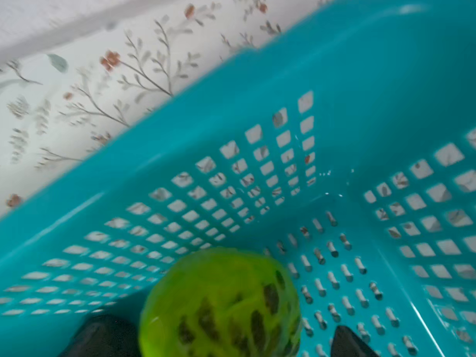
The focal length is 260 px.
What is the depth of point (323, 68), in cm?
8.5
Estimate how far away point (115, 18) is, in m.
0.24
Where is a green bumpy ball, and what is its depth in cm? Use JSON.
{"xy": [219, 329], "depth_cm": 10.1}
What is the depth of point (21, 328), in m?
0.14
